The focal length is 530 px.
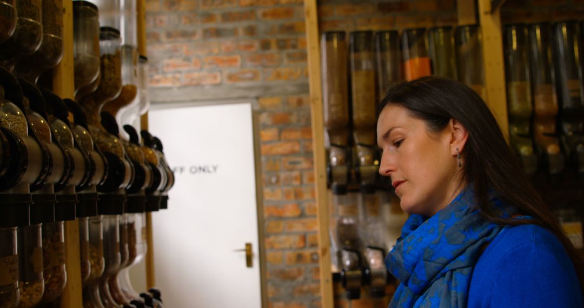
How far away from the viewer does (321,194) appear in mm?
2277

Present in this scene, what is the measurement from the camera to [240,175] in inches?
145

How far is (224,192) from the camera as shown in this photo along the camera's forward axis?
12.1 ft

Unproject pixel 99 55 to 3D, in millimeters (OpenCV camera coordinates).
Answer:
(-504, -257, 1392)

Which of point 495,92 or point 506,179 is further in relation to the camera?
point 495,92

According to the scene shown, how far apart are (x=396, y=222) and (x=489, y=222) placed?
1358 mm

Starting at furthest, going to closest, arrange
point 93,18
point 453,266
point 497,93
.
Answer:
1. point 497,93
2. point 93,18
3. point 453,266

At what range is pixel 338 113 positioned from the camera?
2.33m

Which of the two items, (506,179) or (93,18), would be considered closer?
(506,179)

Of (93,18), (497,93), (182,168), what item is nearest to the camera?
(93,18)

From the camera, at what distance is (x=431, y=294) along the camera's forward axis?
3.60 ft

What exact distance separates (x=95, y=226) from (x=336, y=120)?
1.26 m

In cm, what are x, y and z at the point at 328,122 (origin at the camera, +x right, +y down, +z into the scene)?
(16, -14, 235)

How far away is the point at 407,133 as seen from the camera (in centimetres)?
118

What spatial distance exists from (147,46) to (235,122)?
81cm

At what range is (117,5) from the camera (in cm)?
165

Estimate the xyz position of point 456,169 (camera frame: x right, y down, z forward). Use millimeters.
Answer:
(362, 34, 1171)

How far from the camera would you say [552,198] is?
106 inches

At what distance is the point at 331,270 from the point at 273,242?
4.36 ft

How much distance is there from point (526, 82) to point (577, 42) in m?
0.28

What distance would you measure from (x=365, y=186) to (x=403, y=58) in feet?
2.01

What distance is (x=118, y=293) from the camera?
1.56 meters

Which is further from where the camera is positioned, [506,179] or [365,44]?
[365,44]
